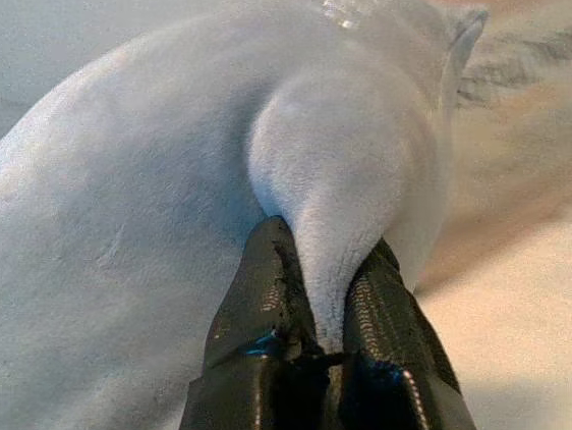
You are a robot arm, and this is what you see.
less depth (the plush at (330, 165) vs the point at (344, 362)):
the point at (344, 362)
depth of the point at (407, 299):
2.7 inches
direct distance the point at (358, 132)–the point at (407, 299):
1.6 inches
the point at (358, 132) z distance from camera:
3.6 inches
the point at (339, 103) depth value:
3.9 inches
